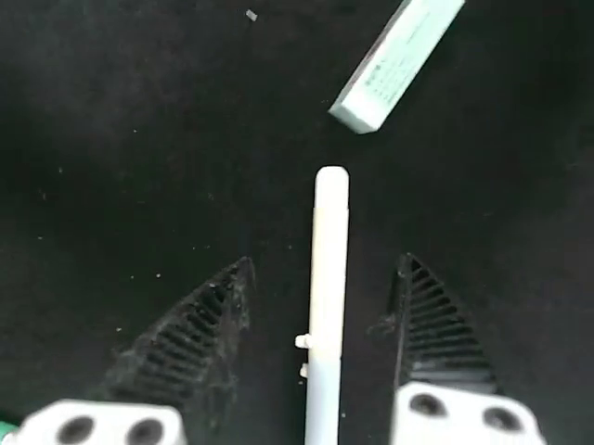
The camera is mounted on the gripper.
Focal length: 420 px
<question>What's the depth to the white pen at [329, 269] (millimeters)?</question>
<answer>149</answer>
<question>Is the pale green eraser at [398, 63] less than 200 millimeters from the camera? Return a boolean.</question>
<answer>True</answer>
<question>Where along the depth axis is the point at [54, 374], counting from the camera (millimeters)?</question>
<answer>154</answer>
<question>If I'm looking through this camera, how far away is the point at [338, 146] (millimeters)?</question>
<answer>163</answer>
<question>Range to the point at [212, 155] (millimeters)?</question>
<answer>157</answer>
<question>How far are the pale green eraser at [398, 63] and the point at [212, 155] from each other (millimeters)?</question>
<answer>76</answer>
